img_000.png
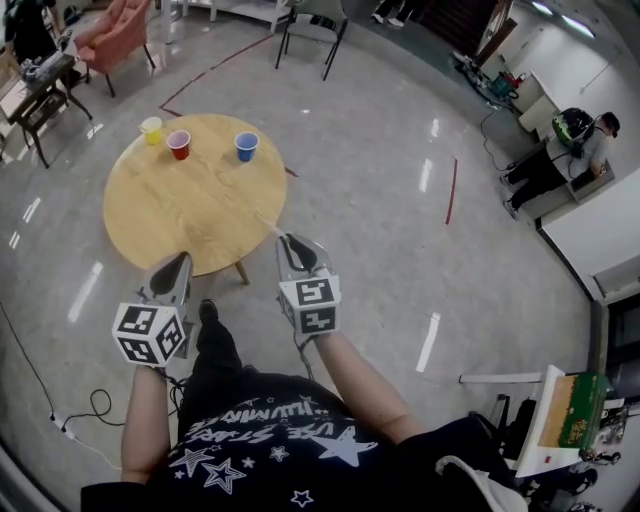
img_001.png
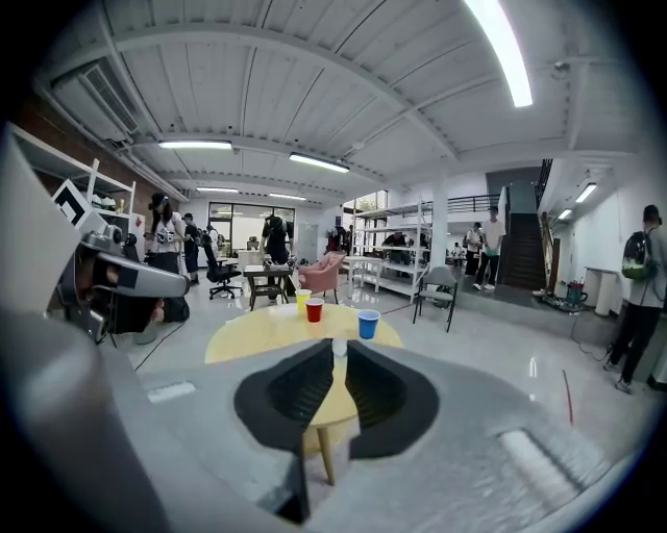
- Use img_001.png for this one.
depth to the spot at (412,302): 2.82 m.
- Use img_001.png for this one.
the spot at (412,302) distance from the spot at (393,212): 2.21 m.
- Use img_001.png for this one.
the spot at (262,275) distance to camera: 1.96 m.
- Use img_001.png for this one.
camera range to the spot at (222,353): 0.34 m.
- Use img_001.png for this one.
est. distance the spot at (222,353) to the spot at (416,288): 3.29 m.
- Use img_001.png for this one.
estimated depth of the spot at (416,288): 3.00 m.
